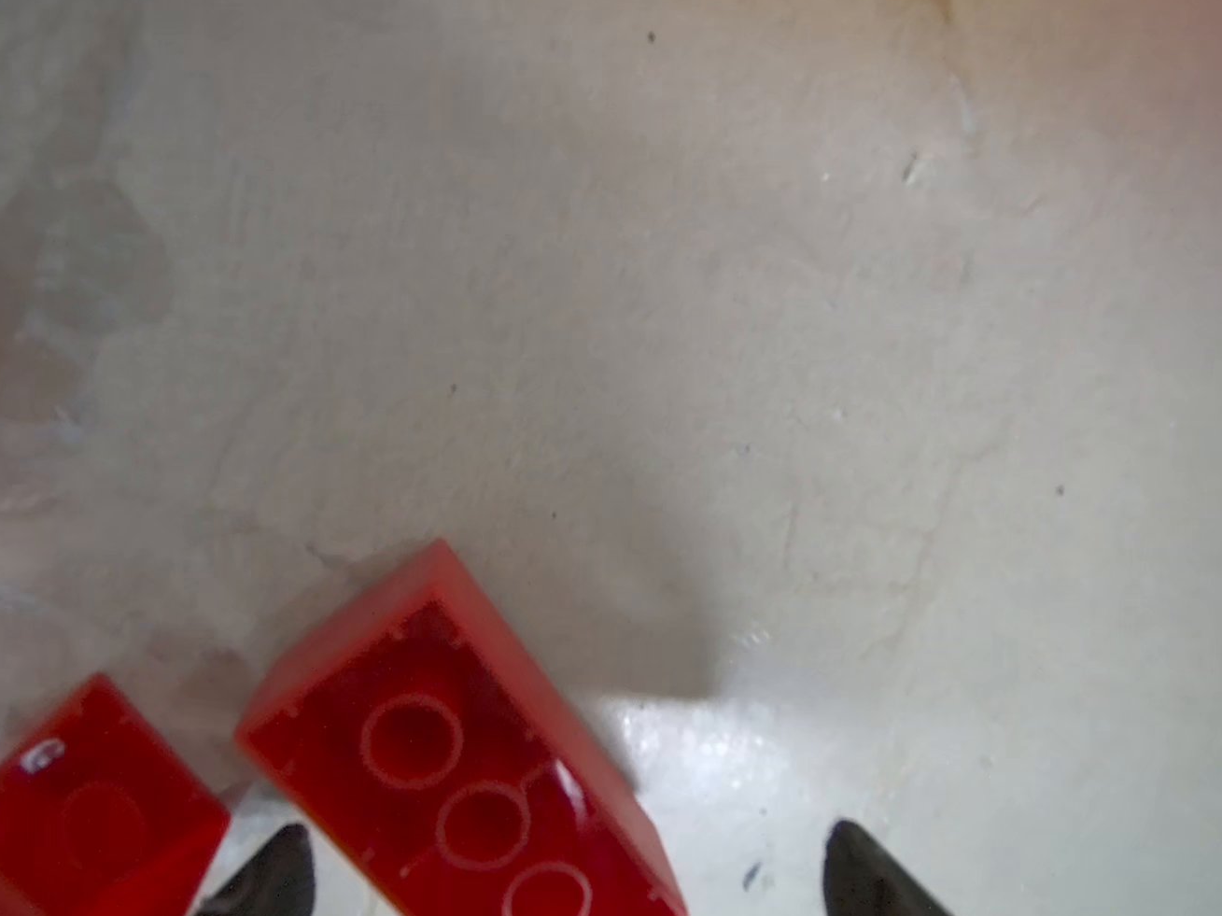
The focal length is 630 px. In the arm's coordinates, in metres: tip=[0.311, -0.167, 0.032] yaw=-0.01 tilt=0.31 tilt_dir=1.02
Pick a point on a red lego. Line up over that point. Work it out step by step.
Red lego: at (26, 894)
Where the gripper would land: (562, 853)
Error right in the image ≈ -0.063 m
Error up in the image ≈ 0.012 m (measured parallel to the ground, though from here the point appears below the landing spot)
Image right, in the arm's axes = (cos(yaw), sin(yaw)) = (cos(-0.01), sin(-0.01)) = (1.000, -0.010)
Image up, in the arm's axes = (-sin(yaw), cos(yaw)) = (0.010, 1.000)
Move = error right × image right + error up × image up = -0.063 × (1.000, -0.010) + 0.012 × (0.010, 1.000) = (-0.063, 0.013) m
Target = tip + move = (0.311, -0.167) + (-0.063, 0.013) = (0.248, -0.154) m
Length of the move = √((-0.063)² + 0.013²) = 0.064 m
Already lined up (within 0.02 m)? 0.064 ≥ 0.02, so no
